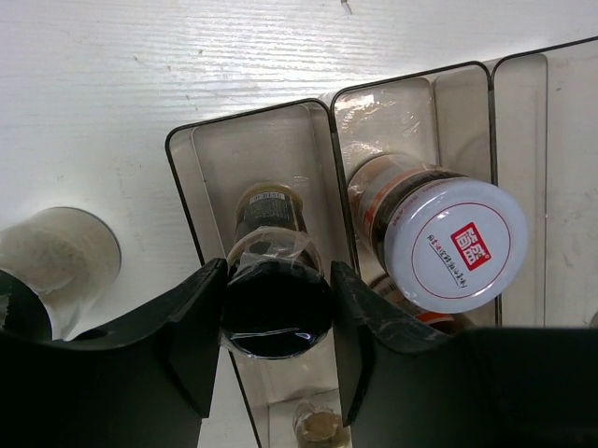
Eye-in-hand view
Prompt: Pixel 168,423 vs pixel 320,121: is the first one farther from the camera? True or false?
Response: false

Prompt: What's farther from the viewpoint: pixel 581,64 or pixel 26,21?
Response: pixel 581,64

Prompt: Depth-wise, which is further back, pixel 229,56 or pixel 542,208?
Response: pixel 542,208

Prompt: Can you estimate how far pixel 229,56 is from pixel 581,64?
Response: 22.5 centimeters

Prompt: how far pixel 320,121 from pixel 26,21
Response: 17.3 centimeters

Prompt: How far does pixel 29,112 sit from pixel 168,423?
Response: 21.6 centimeters

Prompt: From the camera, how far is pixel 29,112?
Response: 21.4 centimeters

